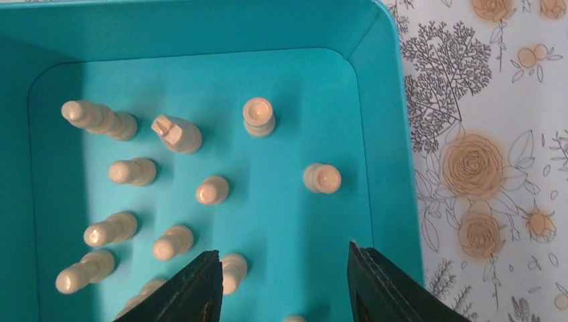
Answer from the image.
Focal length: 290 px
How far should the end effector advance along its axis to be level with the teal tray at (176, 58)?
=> About 9.8 cm
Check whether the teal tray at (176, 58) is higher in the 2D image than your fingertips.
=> Yes
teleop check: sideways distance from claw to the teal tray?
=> Left: 6.6 cm
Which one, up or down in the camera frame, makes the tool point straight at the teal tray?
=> Up
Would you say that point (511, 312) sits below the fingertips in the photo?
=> Yes
